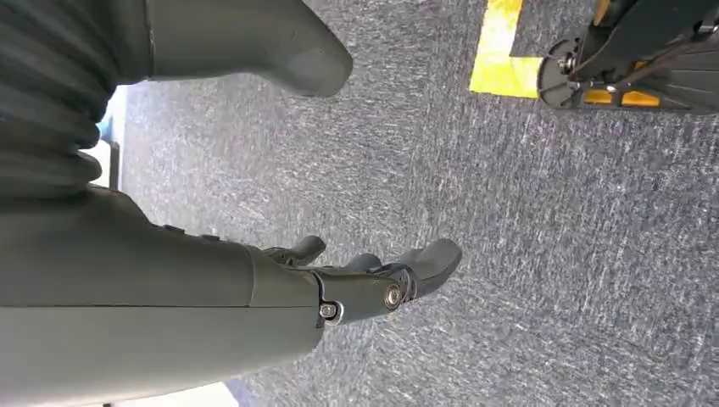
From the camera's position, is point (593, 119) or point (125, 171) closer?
point (593, 119)

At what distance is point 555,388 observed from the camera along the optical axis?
0.575 meters

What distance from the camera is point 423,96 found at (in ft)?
2.397

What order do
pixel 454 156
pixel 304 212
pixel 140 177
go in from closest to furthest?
pixel 454 156 < pixel 304 212 < pixel 140 177

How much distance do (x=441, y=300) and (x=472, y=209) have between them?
0.192 metres

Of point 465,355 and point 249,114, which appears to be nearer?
point 465,355

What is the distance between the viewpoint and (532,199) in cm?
58.5

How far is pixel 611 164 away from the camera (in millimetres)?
504

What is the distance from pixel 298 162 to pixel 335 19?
38.4 cm

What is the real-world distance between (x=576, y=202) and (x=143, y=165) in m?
2.259

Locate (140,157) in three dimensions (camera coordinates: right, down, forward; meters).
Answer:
(-1.306, -0.292, 2.168)

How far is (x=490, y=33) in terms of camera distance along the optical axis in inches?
24.57

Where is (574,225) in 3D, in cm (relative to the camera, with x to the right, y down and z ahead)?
(31.9, 2.8, 54.2)

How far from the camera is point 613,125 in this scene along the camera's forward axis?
1.647 ft

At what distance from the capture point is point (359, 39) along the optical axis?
85.3 cm

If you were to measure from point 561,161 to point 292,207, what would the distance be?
73.3cm

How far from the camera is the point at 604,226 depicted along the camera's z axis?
0.514m

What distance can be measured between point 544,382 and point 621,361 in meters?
0.123

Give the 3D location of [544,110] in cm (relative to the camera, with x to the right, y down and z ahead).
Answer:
(28.8, -14.9, 56.8)

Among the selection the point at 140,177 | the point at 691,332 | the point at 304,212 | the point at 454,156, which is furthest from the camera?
the point at 140,177

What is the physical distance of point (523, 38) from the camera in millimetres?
587

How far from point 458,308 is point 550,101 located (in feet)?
1.282
